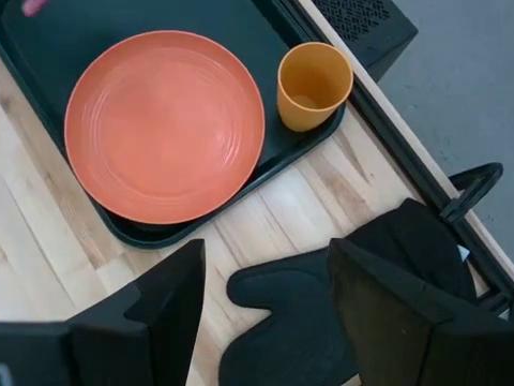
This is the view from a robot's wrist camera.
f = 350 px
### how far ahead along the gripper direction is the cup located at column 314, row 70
34.4 cm.

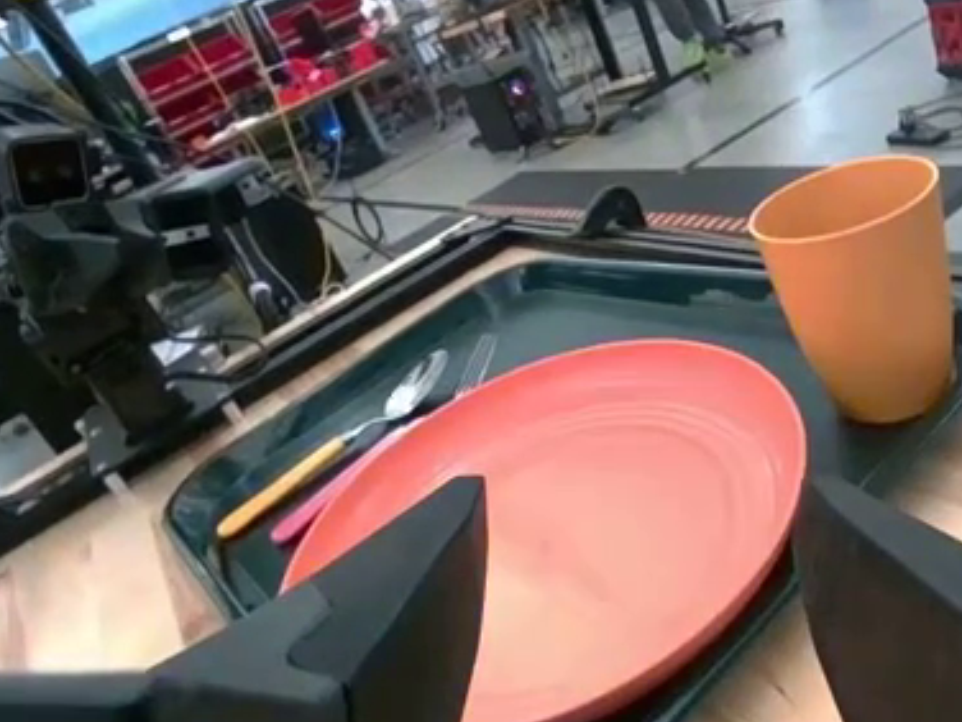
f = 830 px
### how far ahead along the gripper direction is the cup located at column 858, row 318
22.8 cm.

